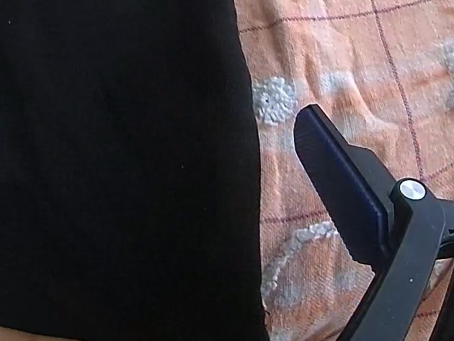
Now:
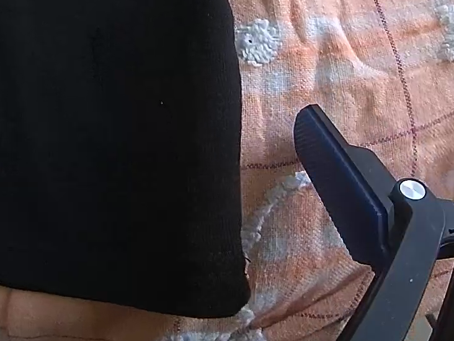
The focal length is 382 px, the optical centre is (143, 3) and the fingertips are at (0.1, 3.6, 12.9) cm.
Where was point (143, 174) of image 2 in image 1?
[163, 230]
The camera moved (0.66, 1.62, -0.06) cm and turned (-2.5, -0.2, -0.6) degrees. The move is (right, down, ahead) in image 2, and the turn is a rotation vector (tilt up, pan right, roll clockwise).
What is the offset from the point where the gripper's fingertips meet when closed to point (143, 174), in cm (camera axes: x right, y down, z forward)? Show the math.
Same point in image 1: (163, 230)
Lens distortion: too large to triangulate
Depth ≈ 11.6 cm
Right of the camera ≈ 0.0 cm
Down from the camera ≈ 5.6 cm
From the fingertips = (right, down, depth) - fingertips = (0.0, 5.6, 11.6) - (0.1, 3.6, 12.9) = (-0.1, 2.0, -1.3) cm
Between the fingers? maybe
